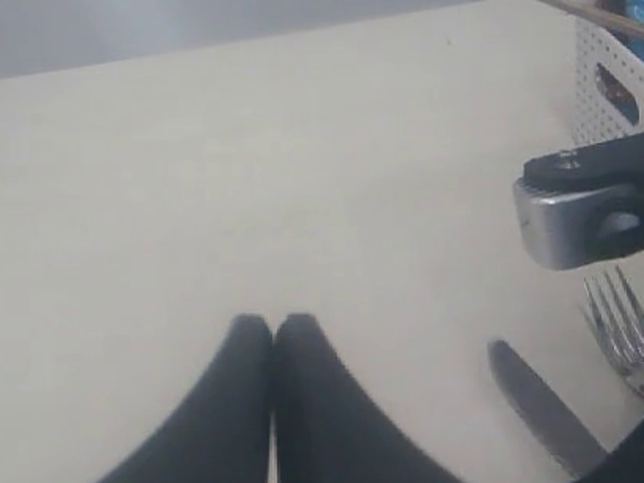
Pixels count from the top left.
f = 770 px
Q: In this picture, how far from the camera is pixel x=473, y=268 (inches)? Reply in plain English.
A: Pixel x=473, y=268 has a depth from the camera of 16.3in.
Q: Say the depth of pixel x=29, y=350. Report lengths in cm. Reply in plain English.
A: The estimated depth of pixel x=29, y=350 from the camera is 39.5cm.
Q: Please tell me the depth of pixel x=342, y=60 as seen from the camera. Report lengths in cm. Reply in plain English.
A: Measured from the camera, pixel x=342, y=60 is 61.3cm away.
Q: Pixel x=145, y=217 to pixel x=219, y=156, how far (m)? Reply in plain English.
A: Pixel x=219, y=156 lies at a distance from pixel x=145, y=217 of about 0.074m.
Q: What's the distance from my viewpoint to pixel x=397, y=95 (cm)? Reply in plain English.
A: The camera sees pixel x=397, y=95 at a depth of 56.3cm.
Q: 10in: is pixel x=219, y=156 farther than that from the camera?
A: Yes.
